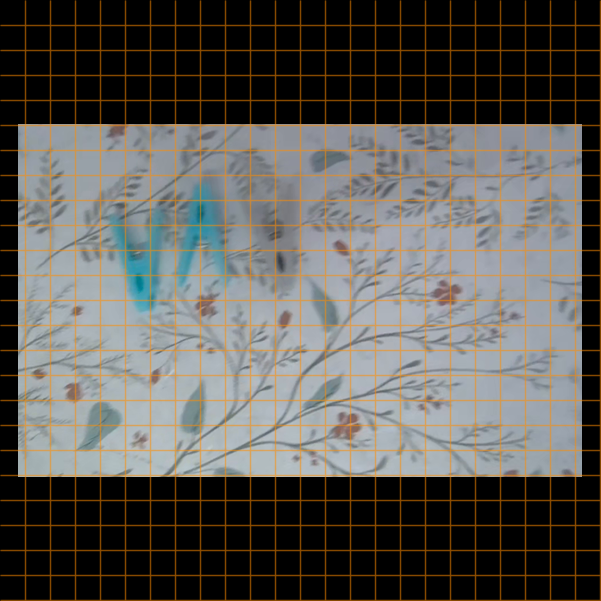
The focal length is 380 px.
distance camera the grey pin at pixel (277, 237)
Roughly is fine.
The grey pin at pixel (277, 237) sits about 235 mm away.
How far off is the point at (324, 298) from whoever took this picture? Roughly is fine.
It's 236 mm away.
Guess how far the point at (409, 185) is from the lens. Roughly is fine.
About 243 mm from the camera.
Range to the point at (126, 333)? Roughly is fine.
I'd estimate 225 mm.
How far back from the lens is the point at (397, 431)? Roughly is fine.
The point at (397, 431) sits about 236 mm away.
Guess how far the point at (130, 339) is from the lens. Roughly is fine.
Around 225 mm.
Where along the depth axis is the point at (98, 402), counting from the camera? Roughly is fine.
Looks like 221 mm.
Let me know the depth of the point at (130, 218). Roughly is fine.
228 mm from the camera.
